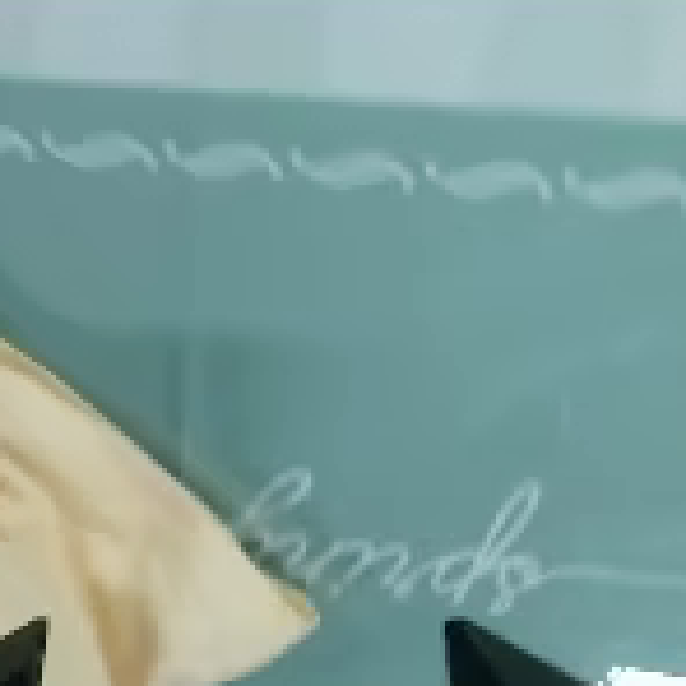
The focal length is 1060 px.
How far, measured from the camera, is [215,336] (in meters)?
0.324

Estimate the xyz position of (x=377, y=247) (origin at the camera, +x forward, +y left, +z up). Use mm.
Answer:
(310, -10, 27)

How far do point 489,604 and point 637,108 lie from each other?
0.154 meters

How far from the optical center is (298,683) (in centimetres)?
36.1

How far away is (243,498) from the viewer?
33.9 cm

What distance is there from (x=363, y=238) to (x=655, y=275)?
0.080m

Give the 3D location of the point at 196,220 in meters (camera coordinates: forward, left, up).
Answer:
(0.315, 0.043, 0.036)

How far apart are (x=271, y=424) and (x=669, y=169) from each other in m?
0.133

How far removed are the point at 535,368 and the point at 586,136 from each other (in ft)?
0.213

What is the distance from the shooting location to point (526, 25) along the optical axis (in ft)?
0.958

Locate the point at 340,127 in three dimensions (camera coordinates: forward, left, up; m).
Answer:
(0.303, 0.001, 0.059)

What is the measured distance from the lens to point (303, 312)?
0.318m

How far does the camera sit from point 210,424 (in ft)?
1.090

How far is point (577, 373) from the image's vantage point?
1.024ft

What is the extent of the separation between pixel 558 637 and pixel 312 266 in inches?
5.61

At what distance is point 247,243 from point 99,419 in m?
0.074

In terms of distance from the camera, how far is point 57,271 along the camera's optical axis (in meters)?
0.324

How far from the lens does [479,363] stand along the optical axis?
1.035 ft
